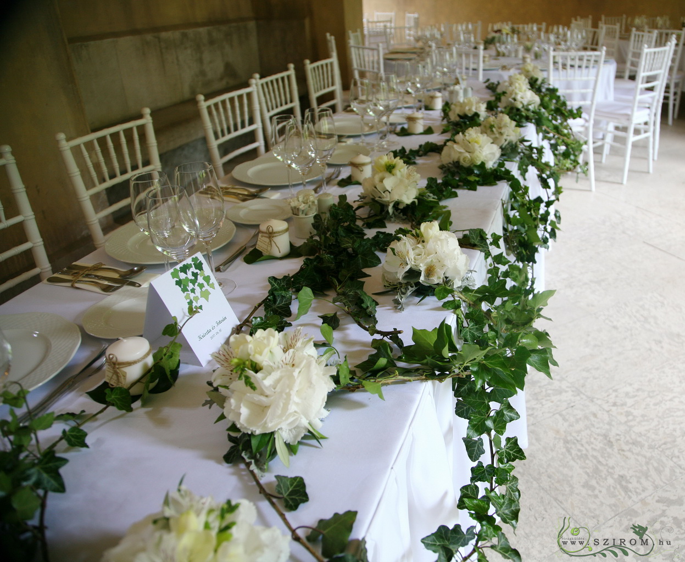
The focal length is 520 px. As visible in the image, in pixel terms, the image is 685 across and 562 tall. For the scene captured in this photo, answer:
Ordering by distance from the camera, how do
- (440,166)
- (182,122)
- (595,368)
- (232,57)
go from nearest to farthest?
(440,166) < (595,368) < (182,122) < (232,57)

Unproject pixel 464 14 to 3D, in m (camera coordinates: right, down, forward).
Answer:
(2.13, -4.64, 8.99)

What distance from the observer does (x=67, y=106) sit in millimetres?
3139

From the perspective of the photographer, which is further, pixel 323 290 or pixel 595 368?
pixel 595 368

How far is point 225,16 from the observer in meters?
5.54

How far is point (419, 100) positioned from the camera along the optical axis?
9.14 ft

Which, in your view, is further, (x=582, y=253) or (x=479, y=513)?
(x=582, y=253)

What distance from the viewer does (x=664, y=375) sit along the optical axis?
2088mm

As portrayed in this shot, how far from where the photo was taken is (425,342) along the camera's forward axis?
833 millimetres

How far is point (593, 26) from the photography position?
316 inches

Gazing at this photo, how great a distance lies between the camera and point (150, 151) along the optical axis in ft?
6.64

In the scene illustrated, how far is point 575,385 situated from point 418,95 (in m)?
1.69

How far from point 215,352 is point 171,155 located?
406cm

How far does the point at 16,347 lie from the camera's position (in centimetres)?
91

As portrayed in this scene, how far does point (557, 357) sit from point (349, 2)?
4.81 metres

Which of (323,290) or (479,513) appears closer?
(479,513)

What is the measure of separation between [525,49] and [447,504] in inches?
196

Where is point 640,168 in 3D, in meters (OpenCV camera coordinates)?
(2.55, -0.96, 4.41)

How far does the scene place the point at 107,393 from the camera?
76cm

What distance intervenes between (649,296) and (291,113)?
3439 mm

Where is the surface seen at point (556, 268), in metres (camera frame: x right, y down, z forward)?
(1.21, -0.07, 2.92)

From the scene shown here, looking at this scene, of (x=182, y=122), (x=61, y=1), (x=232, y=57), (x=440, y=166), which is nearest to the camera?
(x=440, y=166)

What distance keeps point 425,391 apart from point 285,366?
0.25m
